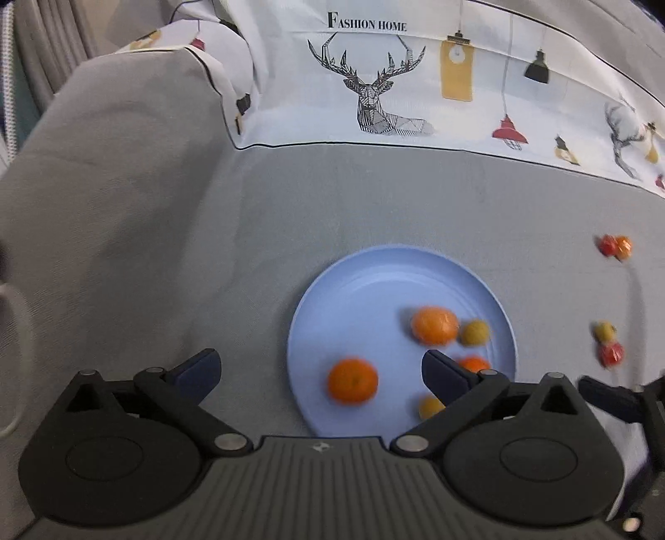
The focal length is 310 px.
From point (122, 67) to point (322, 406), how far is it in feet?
1.29

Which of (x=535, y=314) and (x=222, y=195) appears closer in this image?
(x=535, y=314)

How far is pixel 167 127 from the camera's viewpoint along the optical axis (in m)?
0.23

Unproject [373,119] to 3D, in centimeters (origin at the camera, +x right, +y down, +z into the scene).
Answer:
(7.8, -24.9, 44.1)

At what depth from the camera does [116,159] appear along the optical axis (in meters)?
0.18

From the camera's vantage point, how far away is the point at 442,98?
435 mm

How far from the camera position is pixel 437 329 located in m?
0.24

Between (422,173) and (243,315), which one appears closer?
(243,315)

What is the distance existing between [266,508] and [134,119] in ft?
0.93

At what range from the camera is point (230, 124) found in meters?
0.37

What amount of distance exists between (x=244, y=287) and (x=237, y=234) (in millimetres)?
68

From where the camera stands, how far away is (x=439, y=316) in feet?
0.79

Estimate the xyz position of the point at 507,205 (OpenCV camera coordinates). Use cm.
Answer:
(24.5, -9.6, 35.5)

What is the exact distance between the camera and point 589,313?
0.889 ft

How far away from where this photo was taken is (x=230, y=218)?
1.081 feet

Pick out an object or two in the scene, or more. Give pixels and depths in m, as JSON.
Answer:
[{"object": "small yellow fruit", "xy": [475, 332], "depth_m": 0.248}, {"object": "blue plate", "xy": [353, 283], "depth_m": 0.277}]

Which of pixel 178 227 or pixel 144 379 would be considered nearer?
pixel 144 379

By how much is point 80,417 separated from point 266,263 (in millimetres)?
252
